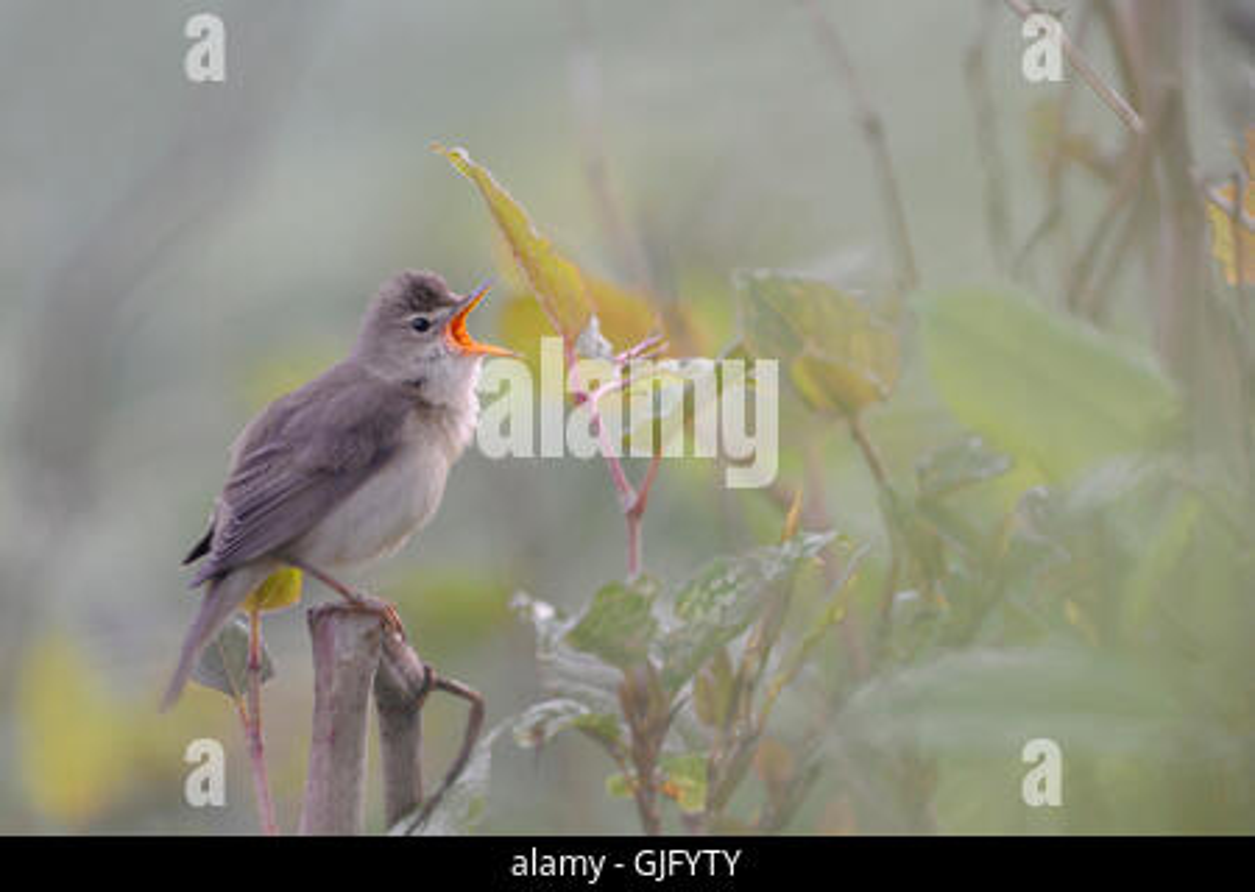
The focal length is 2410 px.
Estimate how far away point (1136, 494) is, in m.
0.323
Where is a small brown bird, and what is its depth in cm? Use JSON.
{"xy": [347, 455], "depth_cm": 58.6}
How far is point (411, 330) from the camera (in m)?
0.624
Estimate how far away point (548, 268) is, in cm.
36.9
